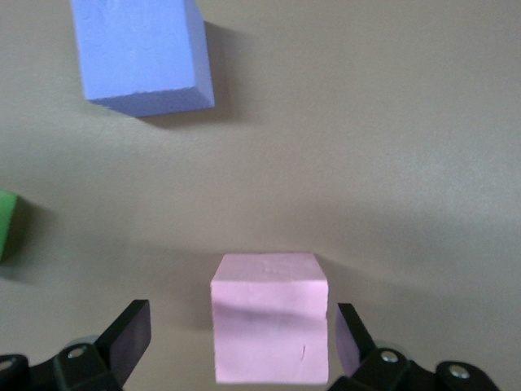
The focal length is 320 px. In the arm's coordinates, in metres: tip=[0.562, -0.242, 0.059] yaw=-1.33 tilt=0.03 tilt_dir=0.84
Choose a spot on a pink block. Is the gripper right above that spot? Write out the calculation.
Pink block: at (270, 316)
Going straight down, the gripper lands at: (243, 316)
Gap right in the picture: about 0.014 m
Gap up in the picture: about 0.000 m
Picture right, in the arm's axes = (cos(yaw), sin(yaw)) = (cos(-1.33), sin(-1.33)) = (0.238, -0.971)
Picture up, in the arm's axes = (-sin(yaw), cos(yaw)) = (0.971, 0.238)
Move = gap right * picture right + gap up * picture up = 0.014 * (0.238, -0.971) + 0.000 * (0.971, 0.238) = (0.003, -0.014) m
New position = tip + move = (0.562, -0.242) + (0.003, -0.014) = (0.565, -0.256) m
Length of the move = sqrt(0.003^2 + (-0.014)^2) = 0.014 m
Lined up (within 0.02 m)? 0.014 < 0.02, so yes
